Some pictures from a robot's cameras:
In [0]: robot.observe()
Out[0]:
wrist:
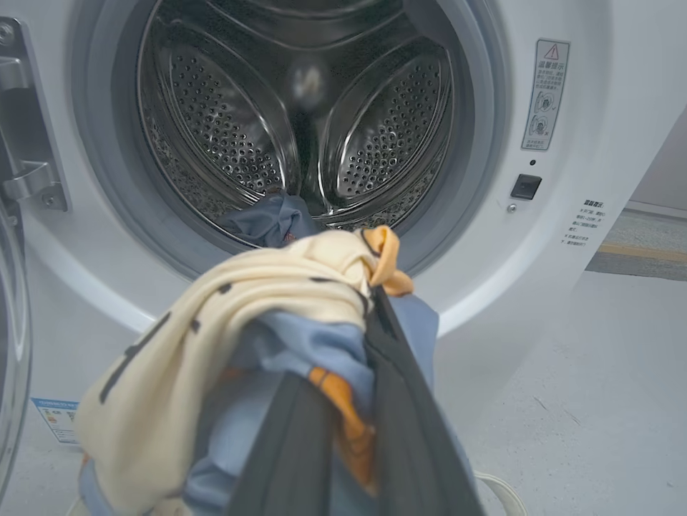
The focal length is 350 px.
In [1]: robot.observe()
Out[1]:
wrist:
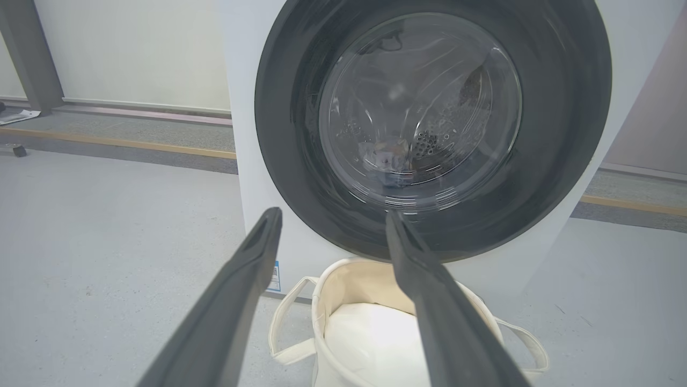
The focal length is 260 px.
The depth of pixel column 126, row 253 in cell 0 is 0.317 m.
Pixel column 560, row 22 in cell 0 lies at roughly 0.219 m from the camera.
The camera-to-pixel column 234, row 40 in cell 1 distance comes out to 0.334 m.
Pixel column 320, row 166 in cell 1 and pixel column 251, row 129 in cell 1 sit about 0.117 m from each other.
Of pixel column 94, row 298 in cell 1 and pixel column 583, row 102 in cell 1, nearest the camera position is pixel column 583, row 102 in cell 1.
